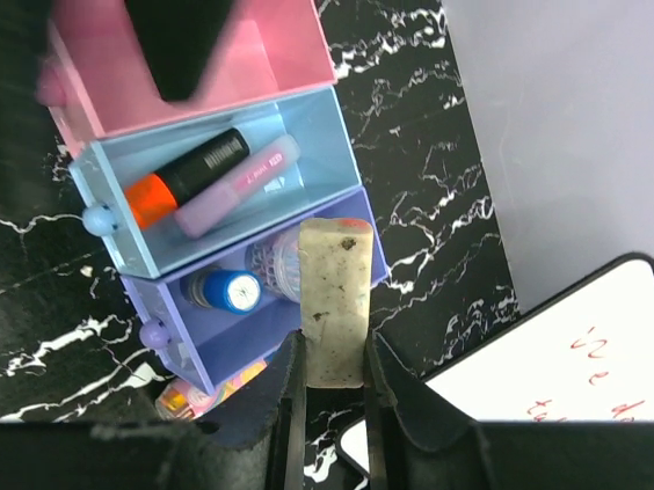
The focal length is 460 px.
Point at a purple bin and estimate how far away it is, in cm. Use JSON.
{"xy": [219, 356], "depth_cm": 30.6}
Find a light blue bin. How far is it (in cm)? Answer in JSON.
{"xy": [303, 115], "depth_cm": 34.9}
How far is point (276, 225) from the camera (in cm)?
29.7
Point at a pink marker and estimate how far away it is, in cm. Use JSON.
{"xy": [204, 211], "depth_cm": 31.4}
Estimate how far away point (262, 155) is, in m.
0.345
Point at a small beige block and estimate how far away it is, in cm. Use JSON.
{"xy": [335, 248], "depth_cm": 12.0}
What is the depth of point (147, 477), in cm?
3.2
